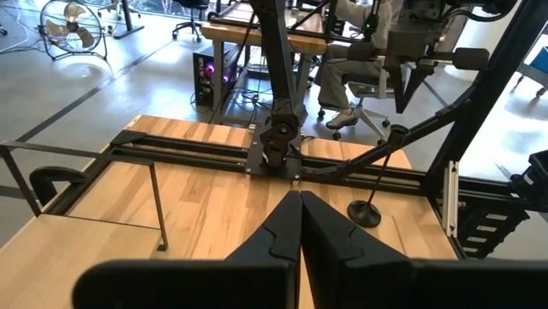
Query: Depth reading at the spot at pixel (311, 24)?
Result: Roughly 1.92 m from the viewpoint.
Query: Depth reading at the spot at pixel (61, 227)?
Result: Roughly 0.43 m from the viewpoint.
Query: Depth reading at the spot at pixel (359, 101)?
Result: Roughly 2.60 m from the viewpoint.
Query: Depth reading at the spot at pixel (343, 243)?
Result: Roughly 0.07 m from the viewpoint.
Query: Depth reading at the spot at pixel (223, 109)?
Result: Roughly 2.19 m from the viewpoint.
Query: Depth reading at the spot at pixel (134, 27)?
Result: Roughly 4.17 m from the viewpoint.
